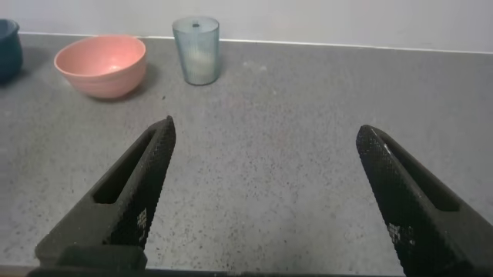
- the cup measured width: 7.5 centimetres
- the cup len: 12.9 centimetres
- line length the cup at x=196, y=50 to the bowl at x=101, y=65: 20.0 centimetres
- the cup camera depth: 44.4 centimetres
